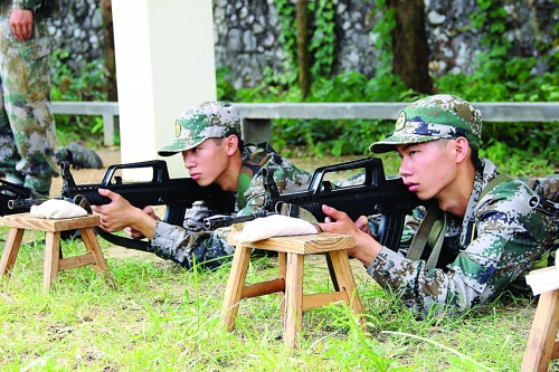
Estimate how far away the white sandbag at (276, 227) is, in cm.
303.5
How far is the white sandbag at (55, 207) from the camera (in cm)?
390.4
